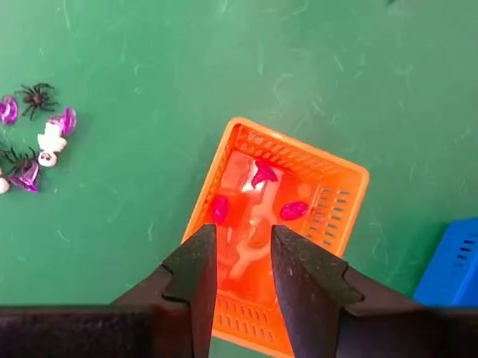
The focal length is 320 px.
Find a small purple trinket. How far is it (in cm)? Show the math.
Pixel: (6, 107)
Edge pixels: (2, 98), (13, 121)
Size in pixels = √((13 - 2)² + (121 - 98)²) = 25 px
Actual size ≈ 2.2 cm
Distance from the camera = focal length · actual size / size in pixels = 320 · 2.2 / 25 = 28.2 cm
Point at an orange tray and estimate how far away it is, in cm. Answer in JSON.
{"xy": [323, 180], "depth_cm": 27.7}
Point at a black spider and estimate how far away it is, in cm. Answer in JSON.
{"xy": [35, 93], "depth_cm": 27.0}
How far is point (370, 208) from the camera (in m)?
0.299
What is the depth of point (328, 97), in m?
0.296
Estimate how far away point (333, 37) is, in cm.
29.7
